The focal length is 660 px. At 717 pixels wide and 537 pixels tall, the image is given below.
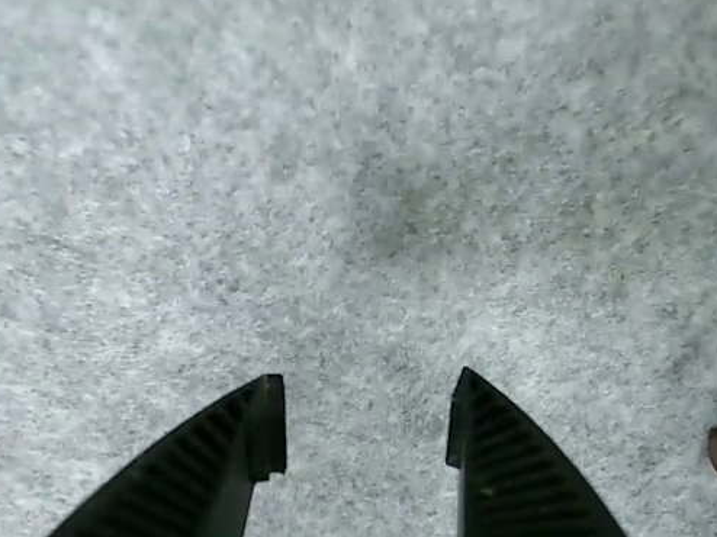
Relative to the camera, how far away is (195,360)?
173mm

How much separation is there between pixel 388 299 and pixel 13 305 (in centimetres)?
9.5

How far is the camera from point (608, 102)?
0.153 metres

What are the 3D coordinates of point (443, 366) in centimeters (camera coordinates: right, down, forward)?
(2.3, 2.7, 18.4)

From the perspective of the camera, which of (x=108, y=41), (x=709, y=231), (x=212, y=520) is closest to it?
(x=212, y=520)

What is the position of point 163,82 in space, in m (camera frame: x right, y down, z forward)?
(-0.041, -0.039, 0.136)

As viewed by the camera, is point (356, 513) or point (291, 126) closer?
point (291, 126)

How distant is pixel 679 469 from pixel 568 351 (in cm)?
6.8

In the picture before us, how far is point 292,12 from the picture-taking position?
133 millimetres

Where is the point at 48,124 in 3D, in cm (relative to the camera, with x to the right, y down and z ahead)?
(-6.6, -3.1, 13.7)

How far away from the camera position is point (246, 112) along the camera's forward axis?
0.141 meters

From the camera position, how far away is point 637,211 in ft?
0.552

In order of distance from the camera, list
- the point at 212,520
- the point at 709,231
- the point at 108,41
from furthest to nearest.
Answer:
the point at 709,231 > the point at 108,41 > the point at 212,520

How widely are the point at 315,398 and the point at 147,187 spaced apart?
0.076 metres

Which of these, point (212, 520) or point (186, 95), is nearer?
point (212, 520)

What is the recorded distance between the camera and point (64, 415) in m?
0.179

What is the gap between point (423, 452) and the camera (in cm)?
20.2

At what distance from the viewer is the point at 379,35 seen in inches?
5.44

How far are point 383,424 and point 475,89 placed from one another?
98 millimetres

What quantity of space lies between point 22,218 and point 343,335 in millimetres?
83

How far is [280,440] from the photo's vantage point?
12.4 cm

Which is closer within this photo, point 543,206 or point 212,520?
point 212,520

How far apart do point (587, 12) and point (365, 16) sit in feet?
0.150
